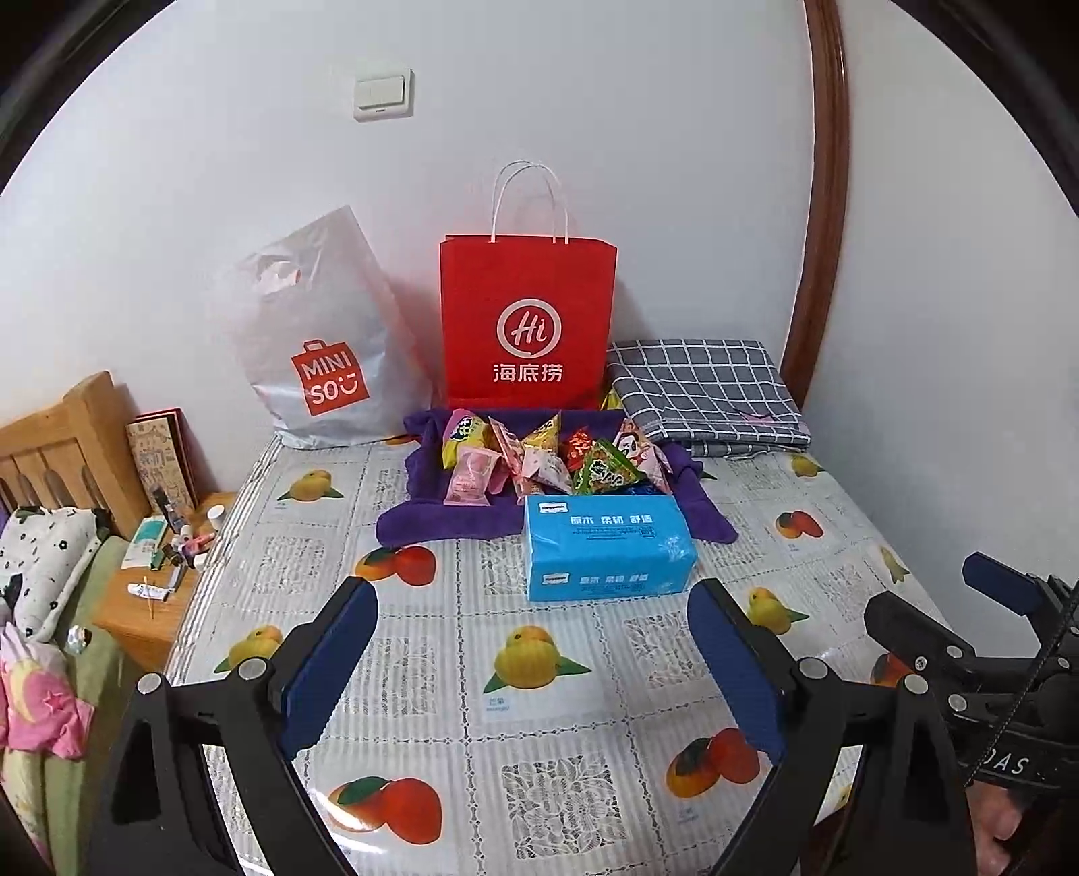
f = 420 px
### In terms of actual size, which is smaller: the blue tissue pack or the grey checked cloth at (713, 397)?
blue tissue pack

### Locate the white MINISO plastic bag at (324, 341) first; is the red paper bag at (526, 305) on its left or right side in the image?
right

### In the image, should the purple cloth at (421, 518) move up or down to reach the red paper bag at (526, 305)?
up

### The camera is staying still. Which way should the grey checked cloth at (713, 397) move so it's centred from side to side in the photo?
left

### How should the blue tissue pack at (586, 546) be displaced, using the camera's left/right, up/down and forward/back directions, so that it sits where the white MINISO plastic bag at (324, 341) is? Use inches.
11.7 to the left, 8.6 up, 3.8 forward

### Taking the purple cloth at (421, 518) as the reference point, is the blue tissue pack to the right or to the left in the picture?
right

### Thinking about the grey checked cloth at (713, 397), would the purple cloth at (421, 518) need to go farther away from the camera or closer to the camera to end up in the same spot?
farther

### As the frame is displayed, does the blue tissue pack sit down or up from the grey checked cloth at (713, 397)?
down

